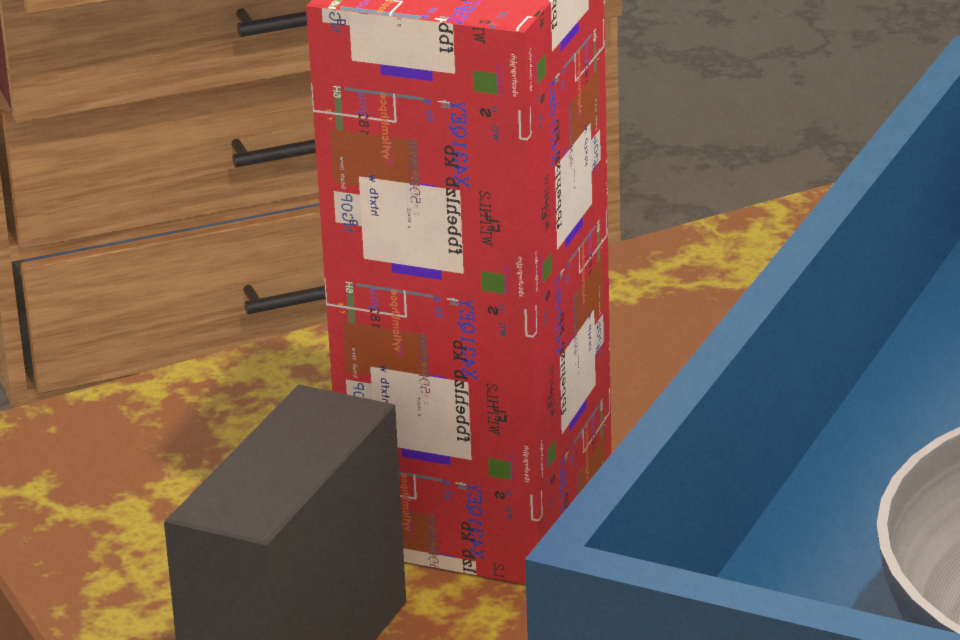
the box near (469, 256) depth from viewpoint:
89.7 cm
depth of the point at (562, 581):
82.5 cm
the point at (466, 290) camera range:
90.3 cm
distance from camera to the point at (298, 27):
227.8 cm
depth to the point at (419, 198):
89.4 cm
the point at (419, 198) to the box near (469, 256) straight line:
2.3 cm
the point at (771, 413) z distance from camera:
96.4 cm
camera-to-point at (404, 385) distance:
92.8 cm
